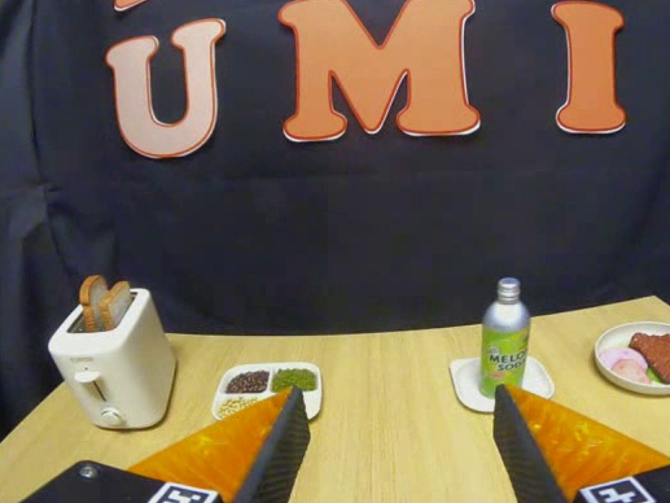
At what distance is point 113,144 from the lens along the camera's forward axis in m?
0.837

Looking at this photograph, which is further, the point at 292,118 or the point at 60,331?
the point at 292,118

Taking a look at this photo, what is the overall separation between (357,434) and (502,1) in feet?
2.744

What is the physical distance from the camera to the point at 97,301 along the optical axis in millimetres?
544

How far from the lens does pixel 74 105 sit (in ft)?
2.692

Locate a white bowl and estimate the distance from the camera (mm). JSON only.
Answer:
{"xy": [652, 357], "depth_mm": 472}

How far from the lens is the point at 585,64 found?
1.995 ft

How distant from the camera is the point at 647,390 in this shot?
1.391 ft

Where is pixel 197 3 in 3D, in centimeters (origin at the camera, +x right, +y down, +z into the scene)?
(-30.5, -56.1, 69.2)

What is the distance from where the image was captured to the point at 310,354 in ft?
2.370

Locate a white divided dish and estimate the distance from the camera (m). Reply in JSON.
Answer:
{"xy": [257, 384], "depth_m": 0.614}

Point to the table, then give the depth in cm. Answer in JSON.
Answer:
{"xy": [403, 462], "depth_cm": 44.1}

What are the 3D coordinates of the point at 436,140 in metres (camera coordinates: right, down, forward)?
(0.177, -0.226, 0.716)

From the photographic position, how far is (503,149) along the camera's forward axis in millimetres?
699

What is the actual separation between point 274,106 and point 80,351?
0.576 meters

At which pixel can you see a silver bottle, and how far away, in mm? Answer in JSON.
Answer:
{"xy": [507, 340], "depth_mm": 480}

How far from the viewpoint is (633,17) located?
0.547m

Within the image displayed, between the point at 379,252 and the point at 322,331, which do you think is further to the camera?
the point at 322,331

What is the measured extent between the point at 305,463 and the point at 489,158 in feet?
2.081

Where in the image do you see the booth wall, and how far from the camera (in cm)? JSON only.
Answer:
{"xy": [390, 228], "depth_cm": 79.1}

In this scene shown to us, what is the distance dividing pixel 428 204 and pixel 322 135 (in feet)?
0.801

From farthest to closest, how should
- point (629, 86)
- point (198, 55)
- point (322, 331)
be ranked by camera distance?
point (322, 331), point (198, 55), point (629, 86)

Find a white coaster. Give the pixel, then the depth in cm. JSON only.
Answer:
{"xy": [469, 385], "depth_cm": 56.1}
